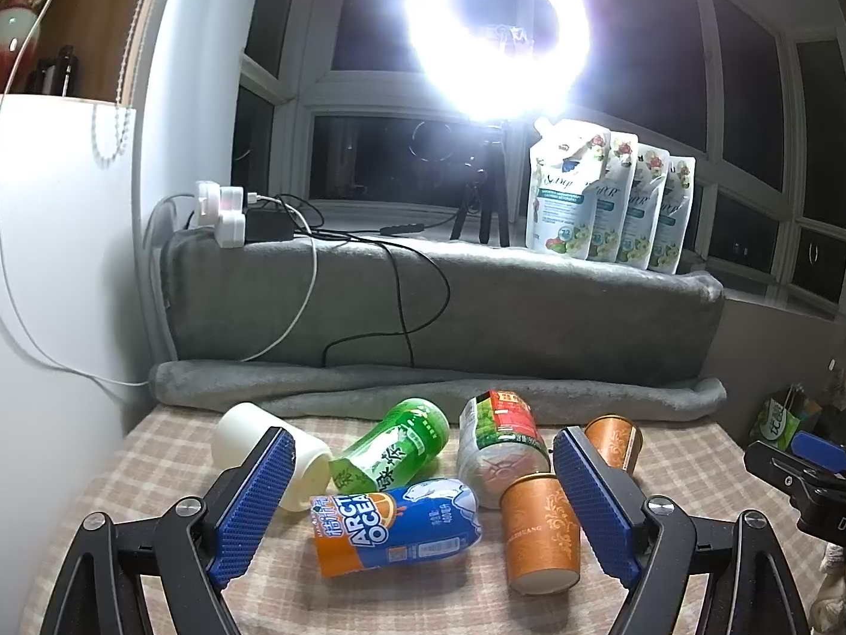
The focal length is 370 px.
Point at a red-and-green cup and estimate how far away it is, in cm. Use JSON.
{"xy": [497, 442], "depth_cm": 29.0}
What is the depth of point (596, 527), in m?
0.076
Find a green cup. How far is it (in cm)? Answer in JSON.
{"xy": [395, 453], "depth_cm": 30.5}
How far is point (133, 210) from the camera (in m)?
0.364
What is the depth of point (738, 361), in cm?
49.7
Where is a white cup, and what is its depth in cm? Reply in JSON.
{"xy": [241, 433], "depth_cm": 27.9}
